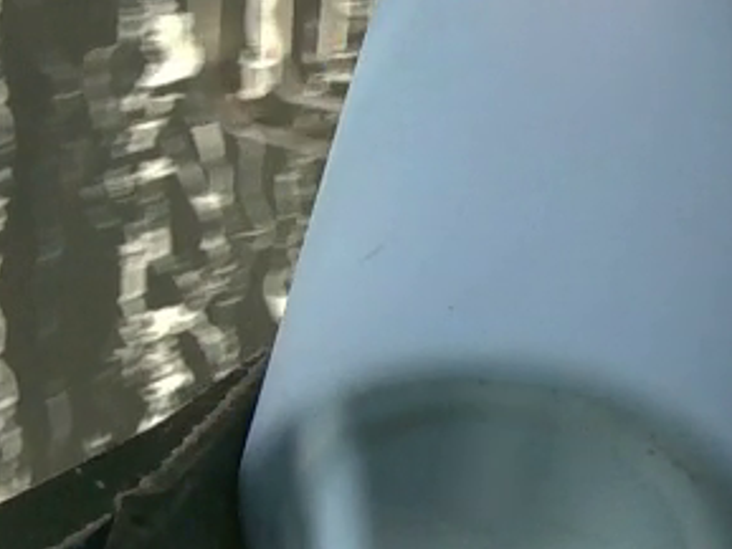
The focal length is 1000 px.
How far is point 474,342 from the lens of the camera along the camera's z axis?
0.317 ft

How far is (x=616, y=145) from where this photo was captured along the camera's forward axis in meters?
0.113

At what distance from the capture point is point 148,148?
51.6 cm

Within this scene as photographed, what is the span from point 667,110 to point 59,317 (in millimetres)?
506

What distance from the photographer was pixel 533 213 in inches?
4.17

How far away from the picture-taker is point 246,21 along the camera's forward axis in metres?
0.464

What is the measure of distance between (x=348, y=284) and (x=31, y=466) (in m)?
0.563

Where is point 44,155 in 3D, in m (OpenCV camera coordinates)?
(-0.167, -0.063, 0.557)

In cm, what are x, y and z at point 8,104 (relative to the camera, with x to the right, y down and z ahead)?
(-18.6, -9.1, 56.1)

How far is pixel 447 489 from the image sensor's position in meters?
0.104

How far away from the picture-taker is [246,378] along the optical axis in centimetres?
13.5

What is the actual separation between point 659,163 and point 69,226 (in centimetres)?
48.5

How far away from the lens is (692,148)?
0.117 m

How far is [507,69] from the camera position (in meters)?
0.128

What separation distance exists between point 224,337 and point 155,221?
0.224 ft

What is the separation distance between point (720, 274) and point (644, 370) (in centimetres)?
2.0

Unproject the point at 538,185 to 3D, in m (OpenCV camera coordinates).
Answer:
(0.019, -0.010, 0.109)
